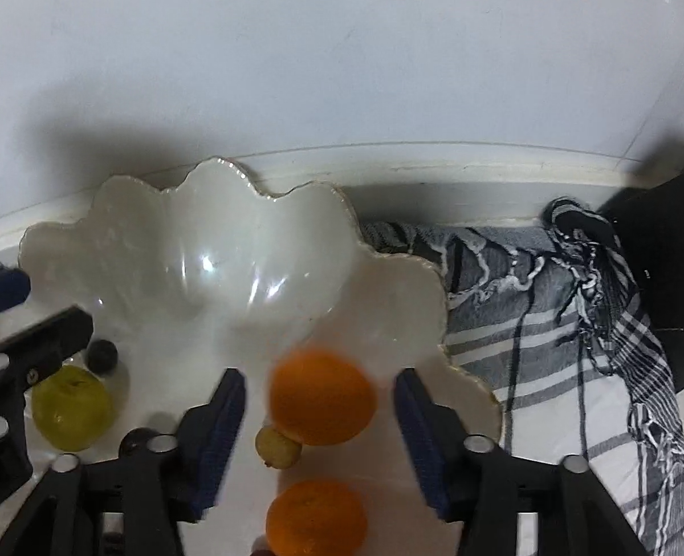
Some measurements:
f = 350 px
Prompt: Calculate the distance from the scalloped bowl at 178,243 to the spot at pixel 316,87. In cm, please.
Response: 11.2 centimetres

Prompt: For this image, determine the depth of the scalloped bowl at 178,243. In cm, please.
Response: 18.0 centimetres

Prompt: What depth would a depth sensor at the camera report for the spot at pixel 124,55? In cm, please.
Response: 11.3 centimetres

